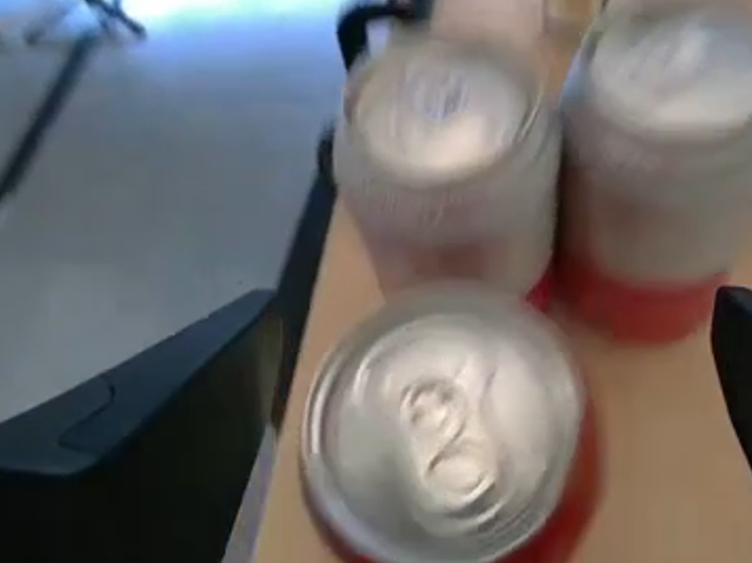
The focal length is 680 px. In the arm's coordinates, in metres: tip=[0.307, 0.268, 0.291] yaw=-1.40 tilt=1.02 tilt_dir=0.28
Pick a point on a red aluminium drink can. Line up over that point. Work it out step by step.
Red aluminium drink can: pixel (449, 426)
Going straight down, the gripper lands at: (496, 395)
Offset right in the picture ≈ -0.009 m
Offset up in the picture ≈ -0.006 m
Picture right, in the arm's axes = (cos(yaw), sin(yaw)) = (cos(-1.40), sin(-1.40)) = (0.170, -0.985)
Picture up, in the arm's axes = (-sin(yaw), cos(yaw)) = (0.985, 0.170)
Move = offset right × picture right + offset up × picture up = -0.009 × (0.170, -0.985) + (-0.006) × (0.985, 0.170) = (-0.007, 0.008) m
New position = tip + move = (0.307, 0.268) + (-0.007, 0.008) = (0.300, 0.276) m
Distance to move = √((-0.007)² + 0.008²) = 0.011 m
Lined up before the move (within 0.02 m)? 0.011 < 0.02, so yes
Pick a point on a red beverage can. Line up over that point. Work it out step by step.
Red beverage can: pixel (445, 150)
Going straight down, the gripper lands at: (496, 395)
Offset right in the picture ≈ -0.008 m
Offset up in the picture ≈ 0.063 m
Picture right, in the arm's axes = (cos(yaw), sin(yaw)) = (cos(-1.40), sin(-1.40)) = (0.170, -0.985)
Picture up, in the arm's axes = (-sin(yaw), cos(yaw)) = (0.985, 0.170)
Move = offset right × picture right + offset up × picture up = -0.008 × (0.170, -0.985) + 0.063 × (0.985, 0.170) = (0.061, 0.019) m
New position = tip + move = (0.307, 0.268) + (0.061, 0.019) = (0.368, 0.287) m
Distance to move = √(0.061² + 0.019²) = 0.064 m
Lined up before the move (within 0.02 m)? 0.064 ≥ 0.02, so no
